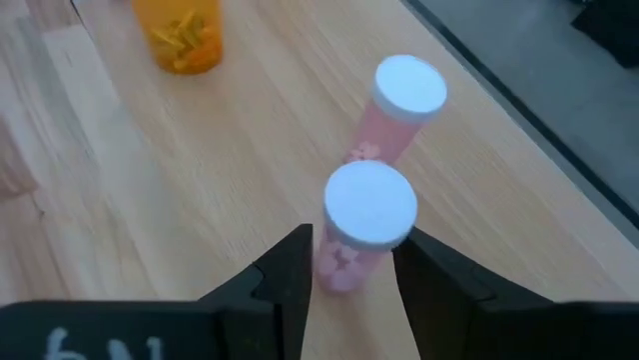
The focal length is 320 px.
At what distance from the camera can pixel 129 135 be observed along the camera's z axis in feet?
1.025

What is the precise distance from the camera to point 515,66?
1686 millimetres

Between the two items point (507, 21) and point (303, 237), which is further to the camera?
point (507, 21)

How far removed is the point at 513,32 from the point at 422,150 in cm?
188.5

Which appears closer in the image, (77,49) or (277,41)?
(277,41)

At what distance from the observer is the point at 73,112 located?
0.313 meters

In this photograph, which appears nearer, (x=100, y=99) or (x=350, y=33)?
(x=350, y=33)

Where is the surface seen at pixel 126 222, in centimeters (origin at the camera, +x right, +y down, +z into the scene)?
(-17.1, 3.5, 27.7)

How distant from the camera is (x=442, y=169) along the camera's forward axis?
174 millimetres

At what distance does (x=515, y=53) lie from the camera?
1.664 metres

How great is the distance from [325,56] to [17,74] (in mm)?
334

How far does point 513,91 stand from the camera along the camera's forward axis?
68.40 inches

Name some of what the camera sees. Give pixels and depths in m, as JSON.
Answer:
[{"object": "pink bottle", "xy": [361, 230], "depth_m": 0.085}]

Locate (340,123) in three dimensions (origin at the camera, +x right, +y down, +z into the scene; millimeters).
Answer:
(9, -32, 177)

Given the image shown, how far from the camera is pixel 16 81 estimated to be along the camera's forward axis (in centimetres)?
31.7

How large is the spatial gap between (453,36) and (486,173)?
203.6cm

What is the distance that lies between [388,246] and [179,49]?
0.479ft

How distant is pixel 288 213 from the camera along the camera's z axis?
0.149 meters
